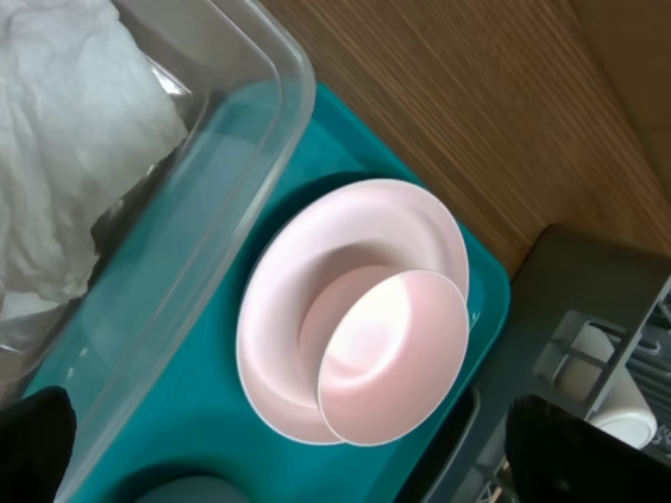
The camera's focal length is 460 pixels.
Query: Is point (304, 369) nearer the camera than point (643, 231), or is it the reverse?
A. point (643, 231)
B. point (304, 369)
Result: B. point (304, 369)
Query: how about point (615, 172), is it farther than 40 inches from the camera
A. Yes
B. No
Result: B. No
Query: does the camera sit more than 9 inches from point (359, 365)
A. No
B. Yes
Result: B. Yes
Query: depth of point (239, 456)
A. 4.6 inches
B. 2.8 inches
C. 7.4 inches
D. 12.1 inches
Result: D. 12.1 inches
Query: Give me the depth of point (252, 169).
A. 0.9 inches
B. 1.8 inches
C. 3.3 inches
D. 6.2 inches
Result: D. 6.2 inches
